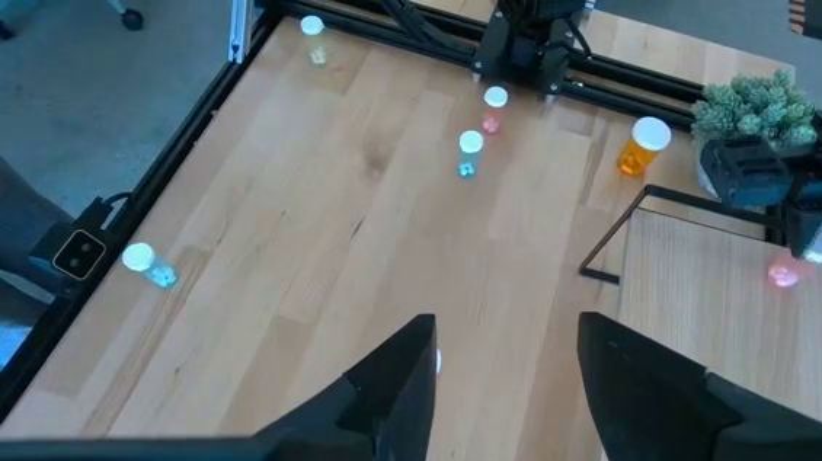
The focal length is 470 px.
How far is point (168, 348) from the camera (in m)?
0.478
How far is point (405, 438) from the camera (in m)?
0.074
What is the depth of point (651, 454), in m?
0.076
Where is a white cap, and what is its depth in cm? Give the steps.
Position in the image: (651, 130)
Edges: (634, 125), (668, 142)
Apparent size = √((668 − 634)² + (142 − 125)²) = 38 px
Actual size ≈ 4.4 cm
Distance from the camera = focal length × actual size / apparent size = 470 × 4.4 / 38 = 54.4 cm
